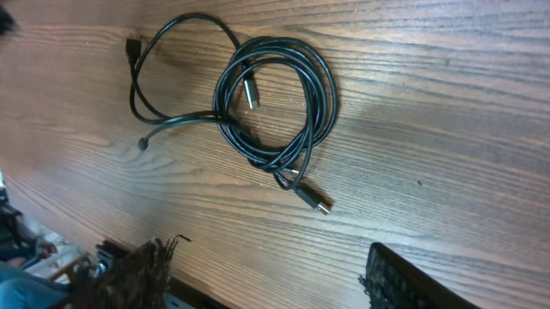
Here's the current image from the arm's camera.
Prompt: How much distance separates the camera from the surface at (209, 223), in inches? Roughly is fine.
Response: 14 in.

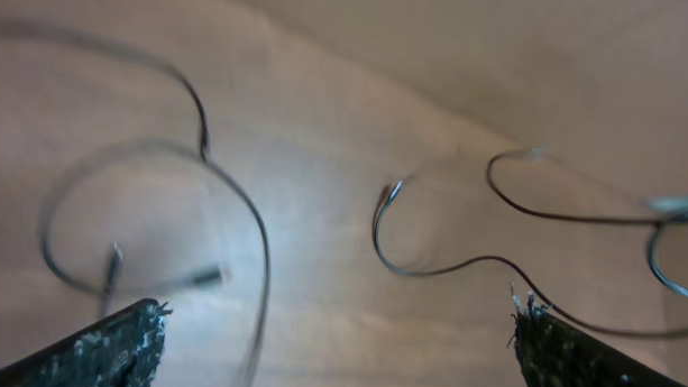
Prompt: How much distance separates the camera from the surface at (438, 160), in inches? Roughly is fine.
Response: 24 in.

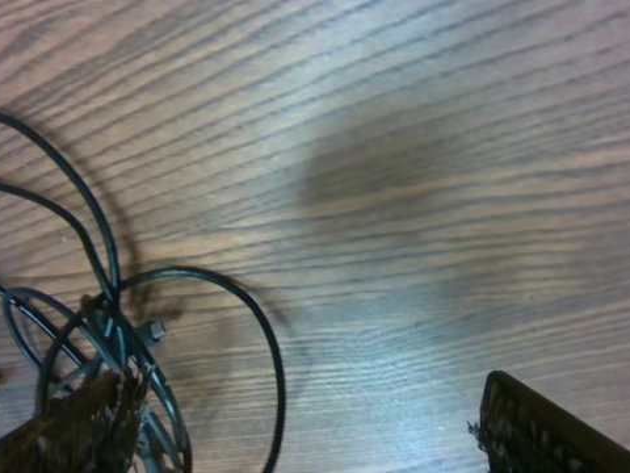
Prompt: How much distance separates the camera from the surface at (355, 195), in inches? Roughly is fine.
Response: 8 in.

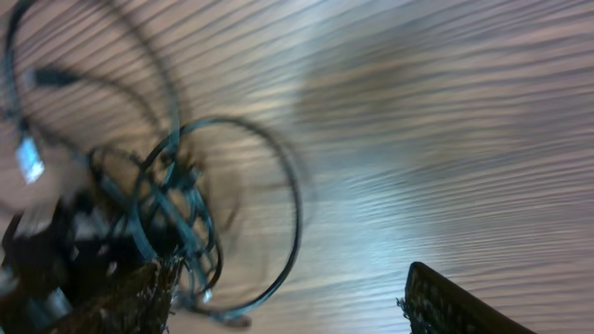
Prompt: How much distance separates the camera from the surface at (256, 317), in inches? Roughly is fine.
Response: 12 in.

